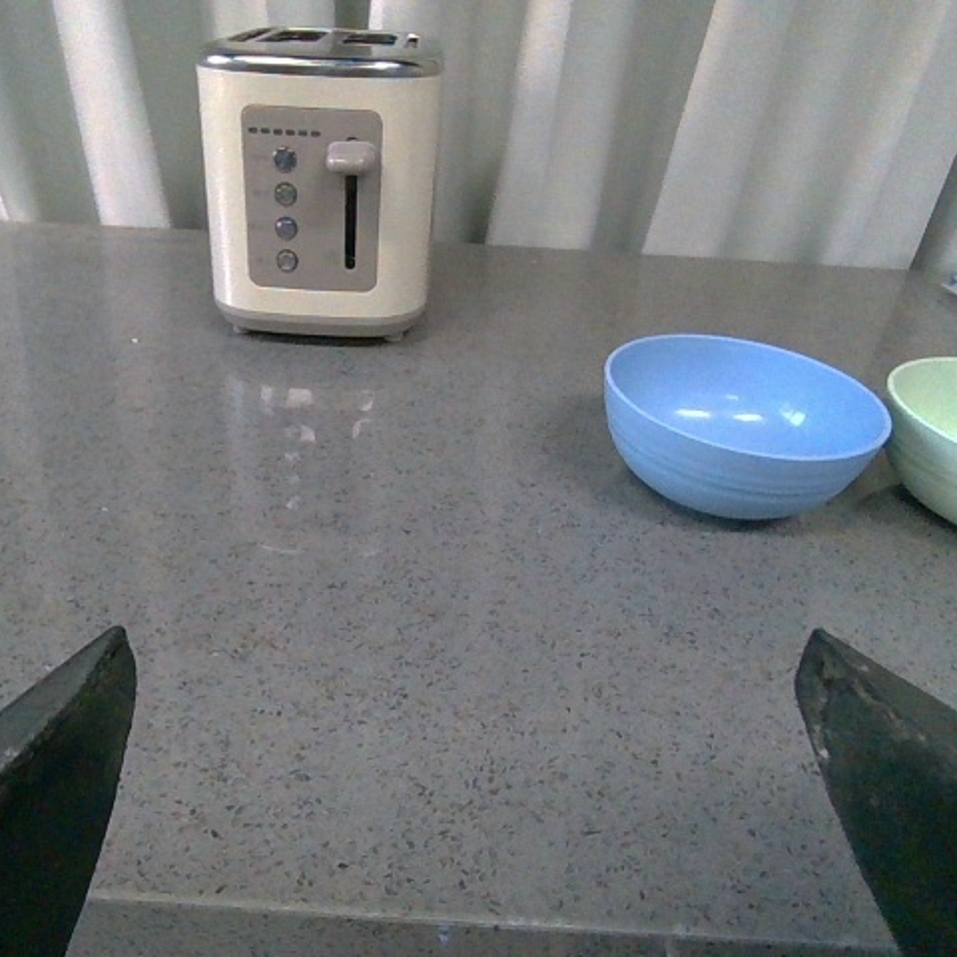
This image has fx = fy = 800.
### I want to know how far the green bowl at (954, 449) is from the camera. Give it in inches. Use a full sentence.
The distance between the camera and the green bowl at (954, 449) comes out to 14.2in.

### left/right distance from the fingertips to the green bowl at (954, 449)
Give it in inches. Use a full sentence.
Centering the tool tip on the green bowl at (954, 449) calls for a sideways translation of 9.9in to the right.

### left or right to line up w/ the blue bowl at (736, 427)? Use a full sentence.
The side of the gripper that the blue bowl at (736, 427) is on is the right.

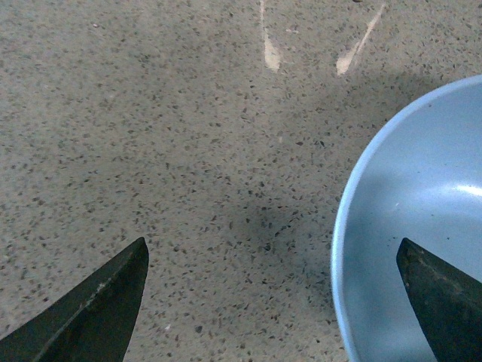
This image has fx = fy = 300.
### I want to know how far the blue bowl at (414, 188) is from the camera. Give it in inches. Use a full sentence.
The distance between the camera and the blue bowl comes out to 5.6in.

### left/right distance from the fingertips to the blue bowl
Give it in inches. Use a full sentence.
Centering the tool tip on the blue bowl calls for a sideways translation of 2.9in to the right.

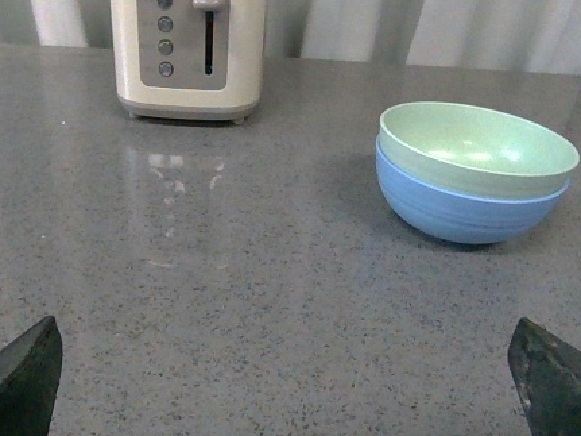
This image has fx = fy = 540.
### I want to know how far the green bowl at (468, 149) is from the camera. Give it in inches. Use a full sentence.
The distance between the camera and the green bowl at (468, 149) comes out to 17.3in.

### left/right distance from the fingertips to the blue bowl at (453, 216)
Give it in inches. Use a full sentence.
Centering the tool tip on the blue bowl at (453, 216) calls for a sideways translation of 5.4in to the right.

